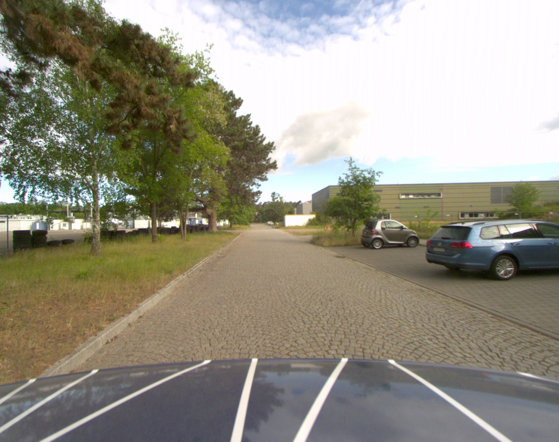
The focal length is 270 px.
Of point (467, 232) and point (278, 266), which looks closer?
point (467, 232)

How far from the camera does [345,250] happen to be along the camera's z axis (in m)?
15.5

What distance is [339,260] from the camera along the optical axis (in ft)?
39.4

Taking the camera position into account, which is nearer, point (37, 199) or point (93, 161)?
point (37, 199)

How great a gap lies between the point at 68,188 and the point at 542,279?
1526 centimetres

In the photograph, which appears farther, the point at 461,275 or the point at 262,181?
the point at 262,181

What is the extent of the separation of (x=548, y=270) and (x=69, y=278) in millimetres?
11635

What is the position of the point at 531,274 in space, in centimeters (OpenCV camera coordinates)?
(615, 132, 715)

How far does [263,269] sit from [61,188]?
8127 mm

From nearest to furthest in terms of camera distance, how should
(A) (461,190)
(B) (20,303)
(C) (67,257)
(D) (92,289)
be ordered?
(B) (20,303)
(D) (92,289)
(C) (67,257)
(A) (461,190)

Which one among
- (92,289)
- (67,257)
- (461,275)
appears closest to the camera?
(92,289)

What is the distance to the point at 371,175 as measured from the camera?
1761 centimetres

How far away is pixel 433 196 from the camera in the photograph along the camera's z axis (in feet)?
238

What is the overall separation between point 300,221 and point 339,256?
42.5 meters

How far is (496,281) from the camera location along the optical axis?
702 cm

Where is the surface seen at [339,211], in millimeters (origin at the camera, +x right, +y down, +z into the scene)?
(3764, -574, 17692)

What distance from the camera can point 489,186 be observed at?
242ft

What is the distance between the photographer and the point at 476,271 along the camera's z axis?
275 inches

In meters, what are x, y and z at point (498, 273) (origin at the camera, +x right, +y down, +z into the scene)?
(5.30, 1.28, 7.01)

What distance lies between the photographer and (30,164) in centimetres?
869

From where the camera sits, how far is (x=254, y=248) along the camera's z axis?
16.9 meters

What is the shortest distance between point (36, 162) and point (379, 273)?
11933 millimetres

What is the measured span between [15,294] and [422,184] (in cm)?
8016
